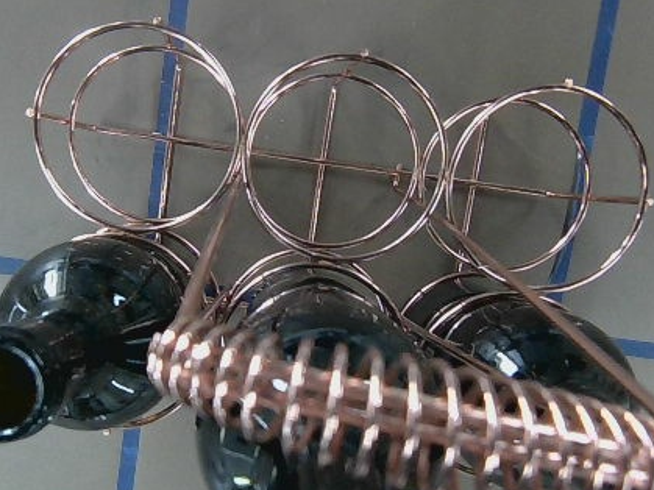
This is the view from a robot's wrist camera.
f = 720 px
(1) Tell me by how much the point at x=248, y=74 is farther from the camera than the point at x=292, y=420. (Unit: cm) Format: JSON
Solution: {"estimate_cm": 30.7}
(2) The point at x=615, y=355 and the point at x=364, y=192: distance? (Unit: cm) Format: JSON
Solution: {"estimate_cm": 18.7}
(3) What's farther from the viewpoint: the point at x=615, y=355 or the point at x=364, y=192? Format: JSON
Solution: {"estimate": "point at x=364, y=192"}
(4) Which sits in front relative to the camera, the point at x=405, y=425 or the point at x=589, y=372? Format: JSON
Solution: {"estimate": "point at x=405, y=425"}
